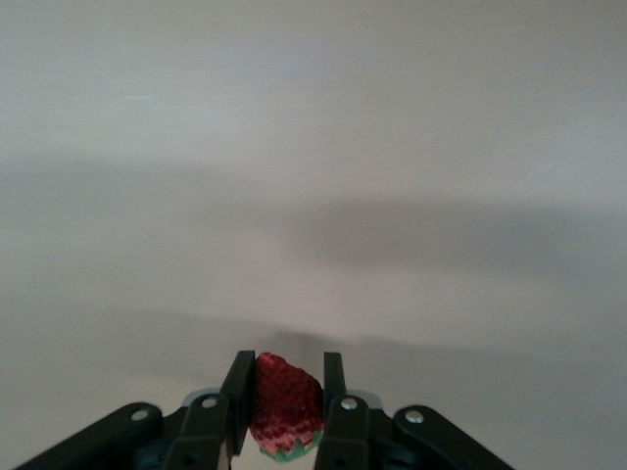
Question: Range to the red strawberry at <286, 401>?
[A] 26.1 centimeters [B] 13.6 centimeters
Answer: [B] 13.6 centimeters

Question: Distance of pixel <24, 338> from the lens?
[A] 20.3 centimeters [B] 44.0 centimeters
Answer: [A] 20.3 centimeters

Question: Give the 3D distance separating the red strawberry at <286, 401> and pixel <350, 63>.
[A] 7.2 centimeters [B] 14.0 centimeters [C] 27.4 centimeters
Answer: [B] 14.0 centimeters

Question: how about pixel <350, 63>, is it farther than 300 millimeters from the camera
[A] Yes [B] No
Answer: [B] No

